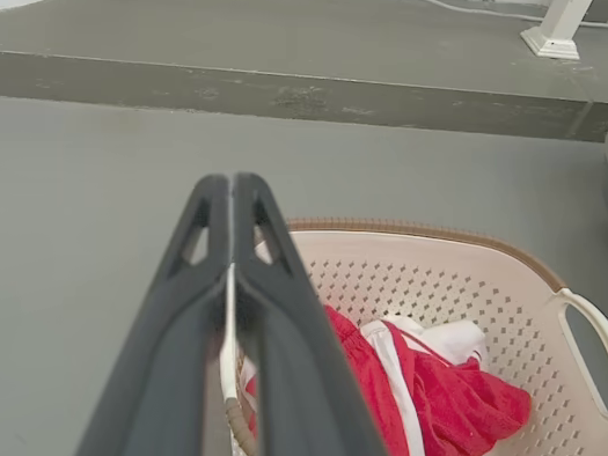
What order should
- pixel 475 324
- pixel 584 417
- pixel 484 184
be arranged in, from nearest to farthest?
pixel 584 417, pixel 475 324, pixel 484 184

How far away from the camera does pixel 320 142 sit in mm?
787

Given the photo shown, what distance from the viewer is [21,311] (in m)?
0.529

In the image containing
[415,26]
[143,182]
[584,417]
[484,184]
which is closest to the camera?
[584,417]

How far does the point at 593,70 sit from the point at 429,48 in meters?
0.255

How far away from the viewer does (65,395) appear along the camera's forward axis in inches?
19.29

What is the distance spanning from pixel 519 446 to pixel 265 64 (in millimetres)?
532

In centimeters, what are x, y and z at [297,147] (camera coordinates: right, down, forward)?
(-1.0, -11.1, 77.1)

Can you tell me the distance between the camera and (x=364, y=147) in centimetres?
79.7

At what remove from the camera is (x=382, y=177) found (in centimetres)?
76.4

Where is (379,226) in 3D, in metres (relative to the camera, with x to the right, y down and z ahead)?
(0.064, -0.003, 0.513)

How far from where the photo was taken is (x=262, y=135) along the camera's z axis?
77.5cm

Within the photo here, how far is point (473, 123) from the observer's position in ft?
2.800

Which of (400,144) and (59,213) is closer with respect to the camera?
(59,213)

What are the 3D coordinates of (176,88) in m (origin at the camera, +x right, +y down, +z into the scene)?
(-0.175, -0.194, 0.753)

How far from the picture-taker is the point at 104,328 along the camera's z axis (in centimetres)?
54.0

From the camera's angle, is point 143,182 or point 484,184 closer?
point 143,182

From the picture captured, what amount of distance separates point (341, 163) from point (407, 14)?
352 mm

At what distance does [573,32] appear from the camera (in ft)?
3.005

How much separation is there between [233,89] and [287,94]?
3.02 inches

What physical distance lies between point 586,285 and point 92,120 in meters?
0.637

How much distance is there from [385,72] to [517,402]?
1.561 feet

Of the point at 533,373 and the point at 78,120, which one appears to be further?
the point at 78,120
